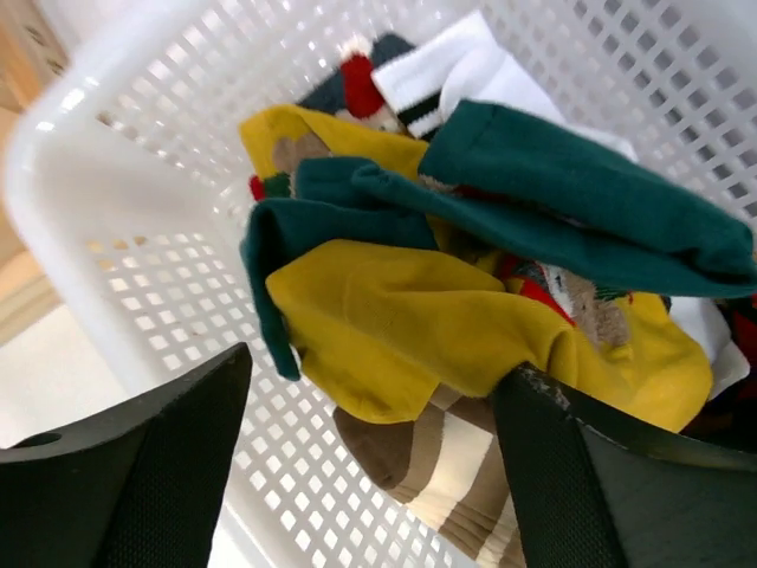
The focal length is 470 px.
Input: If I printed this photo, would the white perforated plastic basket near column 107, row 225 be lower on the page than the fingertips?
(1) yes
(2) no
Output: 2
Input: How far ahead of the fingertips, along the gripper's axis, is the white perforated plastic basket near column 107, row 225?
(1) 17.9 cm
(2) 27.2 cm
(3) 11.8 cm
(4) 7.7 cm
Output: 4
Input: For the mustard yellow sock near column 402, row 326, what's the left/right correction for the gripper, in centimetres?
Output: Right: 1.0 cm
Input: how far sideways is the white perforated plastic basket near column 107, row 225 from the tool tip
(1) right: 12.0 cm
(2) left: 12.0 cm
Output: 2
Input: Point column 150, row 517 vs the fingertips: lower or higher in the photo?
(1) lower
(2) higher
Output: 1
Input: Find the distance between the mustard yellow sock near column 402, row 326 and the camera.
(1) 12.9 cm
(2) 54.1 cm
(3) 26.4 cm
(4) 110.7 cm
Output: 1
